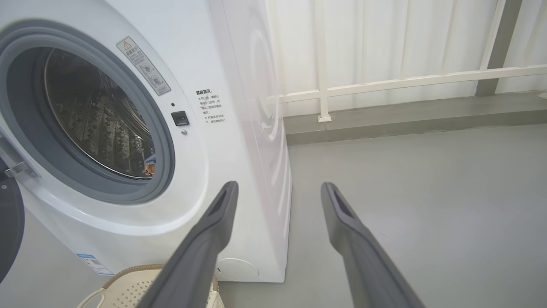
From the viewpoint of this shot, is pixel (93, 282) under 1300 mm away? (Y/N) Y.
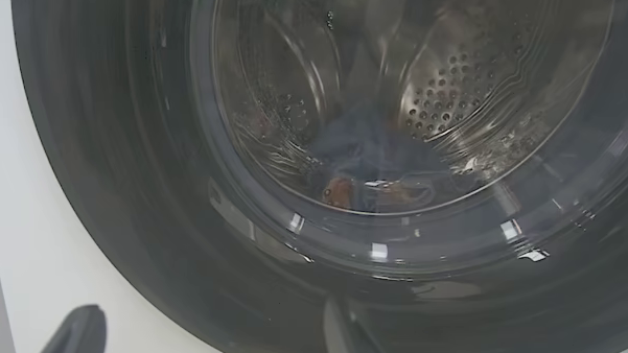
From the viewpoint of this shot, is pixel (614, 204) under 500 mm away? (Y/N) Y.
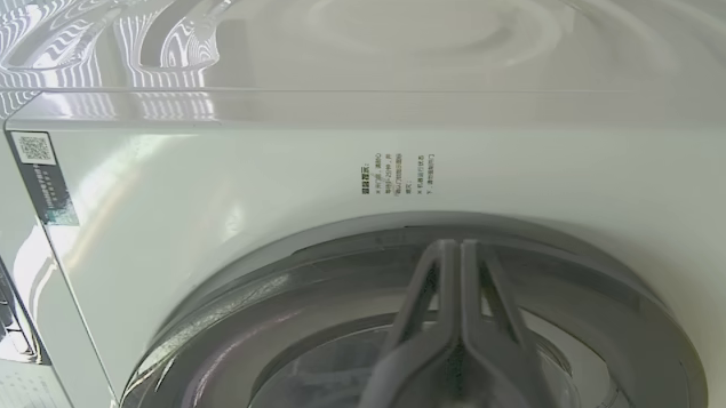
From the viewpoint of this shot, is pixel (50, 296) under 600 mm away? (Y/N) Y.
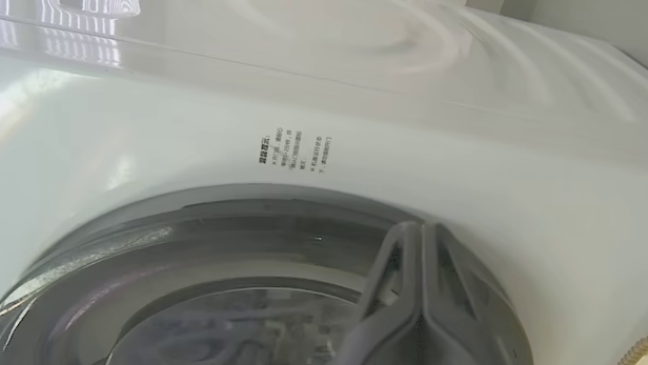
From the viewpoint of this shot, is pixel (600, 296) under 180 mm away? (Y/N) N.
